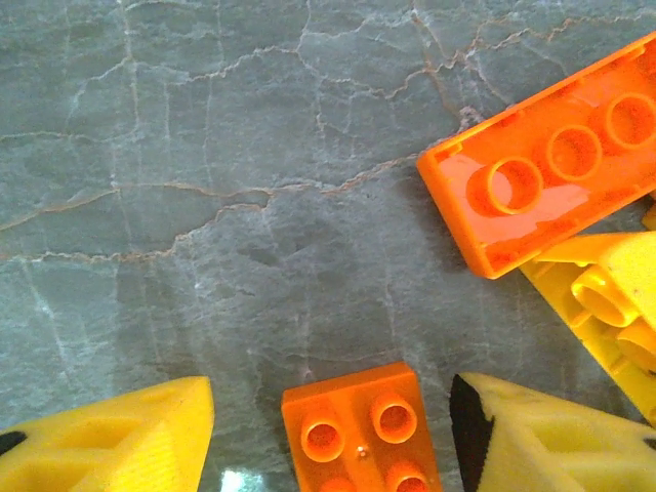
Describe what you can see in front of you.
I see toy building bricks on a grey-green stone-like surface crossed by pale and brownish veins. A small orange brick with its studs showing is at the bottom, between my two yellow gripper fingers, and a longer orange brick lies with its hollow underside showing at the upper right. Part of a yellow brick is visible at the right edge, beneath the long orange one.

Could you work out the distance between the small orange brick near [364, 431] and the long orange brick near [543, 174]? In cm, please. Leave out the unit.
7.2

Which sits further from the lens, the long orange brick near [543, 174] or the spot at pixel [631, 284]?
long orange brick near [543, 174]

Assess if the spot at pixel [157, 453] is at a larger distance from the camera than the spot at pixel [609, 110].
No

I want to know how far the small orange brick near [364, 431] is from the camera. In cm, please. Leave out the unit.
9.1

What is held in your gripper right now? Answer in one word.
Nothing

